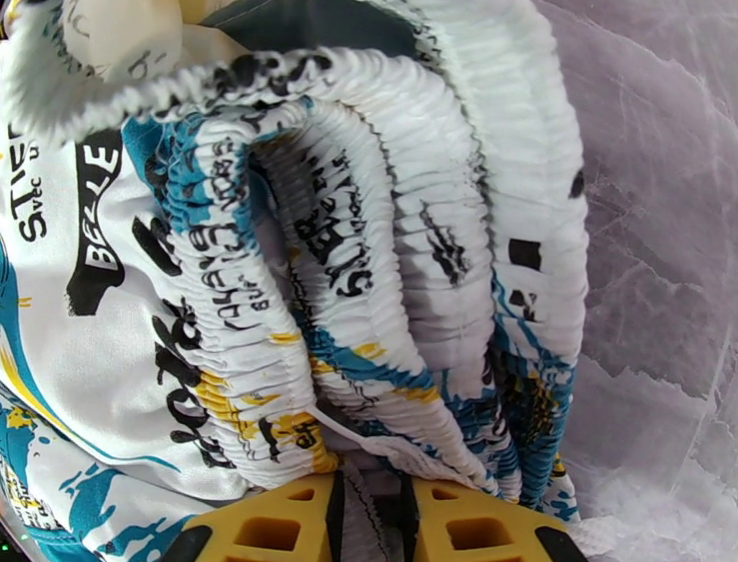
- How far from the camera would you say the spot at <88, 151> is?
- 8.7cm
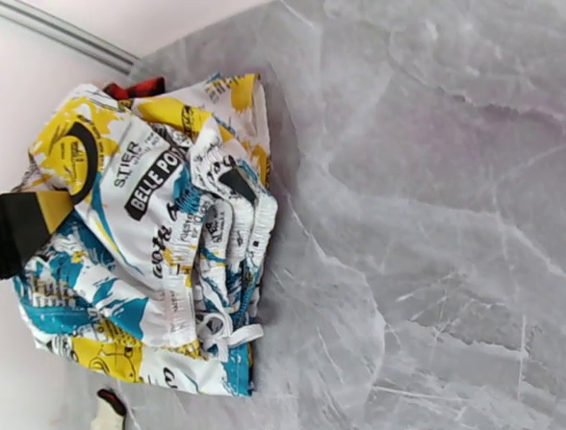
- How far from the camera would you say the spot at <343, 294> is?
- 28.2cm
